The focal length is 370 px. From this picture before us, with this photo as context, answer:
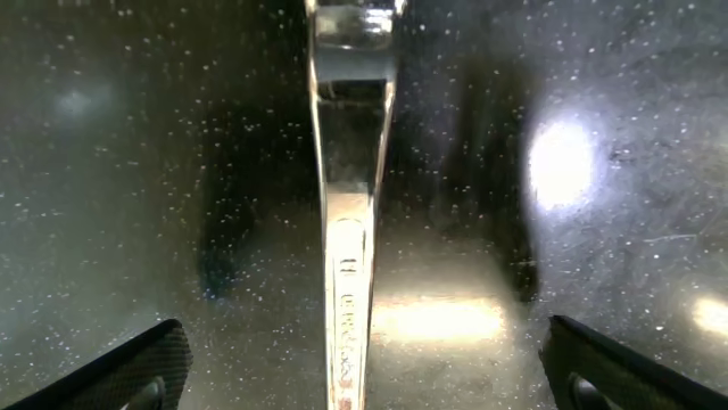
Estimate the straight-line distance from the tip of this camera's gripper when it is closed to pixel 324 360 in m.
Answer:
0.021

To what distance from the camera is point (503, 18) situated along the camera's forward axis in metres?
0.073

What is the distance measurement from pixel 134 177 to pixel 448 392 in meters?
0.109

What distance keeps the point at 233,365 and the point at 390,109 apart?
0.089m

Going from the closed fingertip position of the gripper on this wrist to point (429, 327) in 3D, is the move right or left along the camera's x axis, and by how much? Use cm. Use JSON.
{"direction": "right", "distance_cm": 2.1}

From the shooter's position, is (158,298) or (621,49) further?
(158,298)

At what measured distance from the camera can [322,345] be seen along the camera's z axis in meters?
0.108

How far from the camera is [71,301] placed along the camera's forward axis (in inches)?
4.08

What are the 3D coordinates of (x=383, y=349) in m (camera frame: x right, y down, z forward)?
(0.008, 0.042, 0.109)

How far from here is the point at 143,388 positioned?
0.084 meters

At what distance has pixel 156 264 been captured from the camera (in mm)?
97

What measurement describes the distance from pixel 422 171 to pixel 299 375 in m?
0.075

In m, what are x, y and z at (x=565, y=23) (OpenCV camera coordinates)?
(0.042, -0.036, 0.073)

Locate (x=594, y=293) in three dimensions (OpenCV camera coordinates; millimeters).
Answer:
(64, 23, 98)

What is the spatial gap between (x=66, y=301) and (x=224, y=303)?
4.6 centimetres

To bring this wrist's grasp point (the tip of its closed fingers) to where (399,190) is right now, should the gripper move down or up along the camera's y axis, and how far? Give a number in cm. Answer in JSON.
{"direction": "up", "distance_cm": 3.9}

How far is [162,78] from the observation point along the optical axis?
7.6 centimetres

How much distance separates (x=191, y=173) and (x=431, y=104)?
0.186 ft

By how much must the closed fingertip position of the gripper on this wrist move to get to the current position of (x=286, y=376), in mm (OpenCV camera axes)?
(-22, 17, 18)

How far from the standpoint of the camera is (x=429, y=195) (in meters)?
0.087

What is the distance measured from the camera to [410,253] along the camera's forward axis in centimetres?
9.5

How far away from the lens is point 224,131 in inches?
3.19
